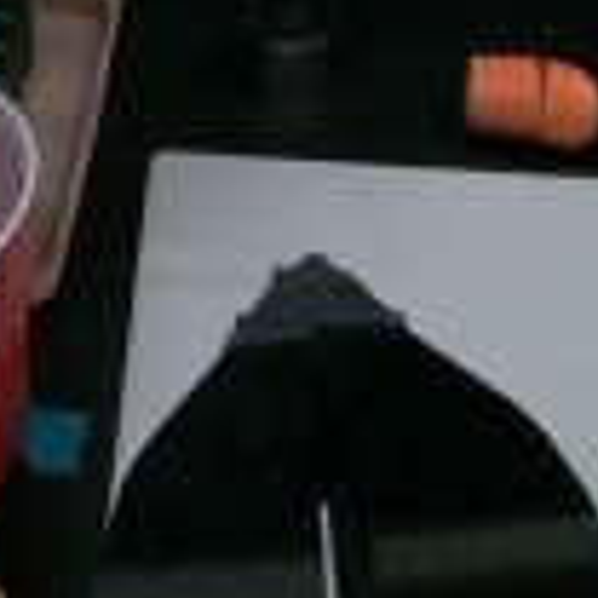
**Question:** which is deeper pixel <37, 347> or pixel <480, 94>
**Answer:** pixel <480, 94>

**Question:** Depth of pixel <457, 71> minus depth of pixel <445, 324> in cm? Number only.
**Answer:** 11.1

**Question:** What's the range from the camera to pixel <376, 112> in cm? Number only.
**Answer:** 50.4

**Question:** How far is pixel <457, 255> from where the picture was taken in cm? Number only.
**Answer:** 44.3

**Question:** Distance between pixel <526, 94> and pixel <457, 71> please
I need it in cm. Number only.
**Answer:** 6.6

**Question:** What's the depth of pixel <526, 94> in this frame in cm? Number only.
**Answer:** 47.3

